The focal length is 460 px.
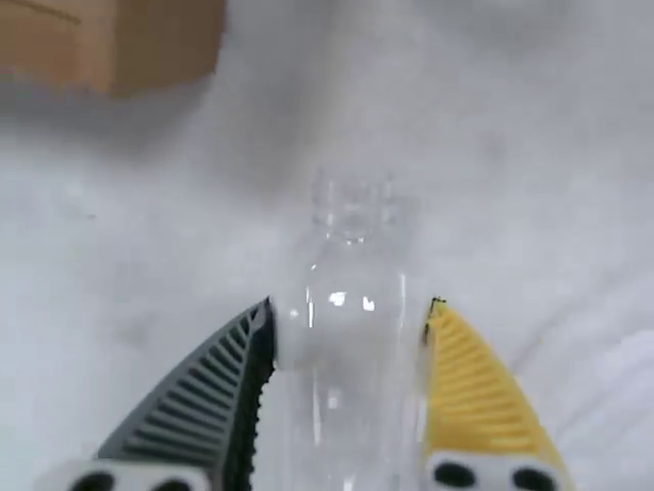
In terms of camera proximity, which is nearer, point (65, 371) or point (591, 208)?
point (591, 208)

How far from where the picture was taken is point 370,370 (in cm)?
14.6

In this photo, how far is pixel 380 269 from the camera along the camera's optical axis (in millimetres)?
137

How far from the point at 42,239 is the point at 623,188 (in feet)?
0.58

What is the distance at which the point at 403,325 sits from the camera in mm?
142

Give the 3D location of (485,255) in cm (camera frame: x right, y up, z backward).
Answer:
(4.7, -0.2, -13.7)

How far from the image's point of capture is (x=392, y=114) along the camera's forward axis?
0.12 metres

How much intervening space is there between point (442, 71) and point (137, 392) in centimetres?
15.4

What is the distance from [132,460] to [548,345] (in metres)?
0.13

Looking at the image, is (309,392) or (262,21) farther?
(309,392)

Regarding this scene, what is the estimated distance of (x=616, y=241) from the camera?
13.3 cm

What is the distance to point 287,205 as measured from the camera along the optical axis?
13.7cm

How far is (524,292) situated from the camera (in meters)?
0.14

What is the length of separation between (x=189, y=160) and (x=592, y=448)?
17.0 centimetres

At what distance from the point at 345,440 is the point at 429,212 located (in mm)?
81

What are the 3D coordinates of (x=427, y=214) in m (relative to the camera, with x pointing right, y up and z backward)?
(0.029, 0.010, -0.134)

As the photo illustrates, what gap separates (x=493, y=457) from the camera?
0.08 m

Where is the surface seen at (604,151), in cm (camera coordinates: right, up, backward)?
(7.3, 2.5, -12.3)

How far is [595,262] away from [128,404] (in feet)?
0.56

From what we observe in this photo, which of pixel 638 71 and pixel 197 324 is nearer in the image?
pixel 638 71

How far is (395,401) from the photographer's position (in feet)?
0.49
